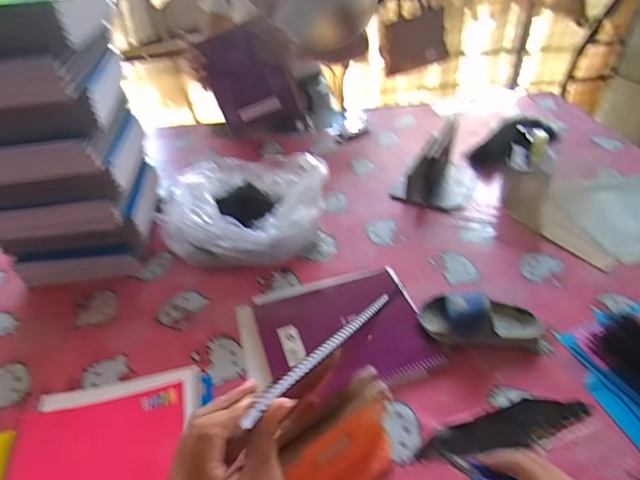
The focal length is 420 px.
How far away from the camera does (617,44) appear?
2.139 metres

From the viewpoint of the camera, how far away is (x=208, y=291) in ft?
2.439

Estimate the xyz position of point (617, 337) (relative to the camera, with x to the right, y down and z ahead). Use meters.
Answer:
(0.438, 0.143, 0.643)

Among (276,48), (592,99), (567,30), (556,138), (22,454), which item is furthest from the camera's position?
(592,99)

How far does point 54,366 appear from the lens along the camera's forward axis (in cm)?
63.6

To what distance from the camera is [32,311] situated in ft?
2.349

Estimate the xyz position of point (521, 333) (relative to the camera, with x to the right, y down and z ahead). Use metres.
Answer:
(0.296, 0.138, 0.635)

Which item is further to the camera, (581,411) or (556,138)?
(556,138)

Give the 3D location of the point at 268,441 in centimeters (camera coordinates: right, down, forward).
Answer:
(-3.4, 13.2, 27.8)

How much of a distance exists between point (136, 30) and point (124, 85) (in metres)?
0.303

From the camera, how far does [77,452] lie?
49.8cm

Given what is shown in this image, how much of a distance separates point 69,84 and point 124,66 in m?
1.681

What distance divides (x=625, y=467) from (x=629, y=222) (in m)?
0.572

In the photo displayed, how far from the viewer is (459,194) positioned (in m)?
0.954

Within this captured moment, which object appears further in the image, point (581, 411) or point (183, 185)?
point (183, 185)

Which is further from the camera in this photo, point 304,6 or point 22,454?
point 304,6

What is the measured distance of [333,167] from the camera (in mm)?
1090

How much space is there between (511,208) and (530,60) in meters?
1.591

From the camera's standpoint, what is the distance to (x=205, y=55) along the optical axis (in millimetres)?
1042

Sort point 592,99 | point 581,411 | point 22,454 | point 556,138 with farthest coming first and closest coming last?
point 592,99 → point 556,138 → point 581,411 → point 22,454

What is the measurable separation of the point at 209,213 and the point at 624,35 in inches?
93.19

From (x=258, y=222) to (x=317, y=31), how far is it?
0.810 meters

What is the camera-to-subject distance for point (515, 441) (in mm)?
541
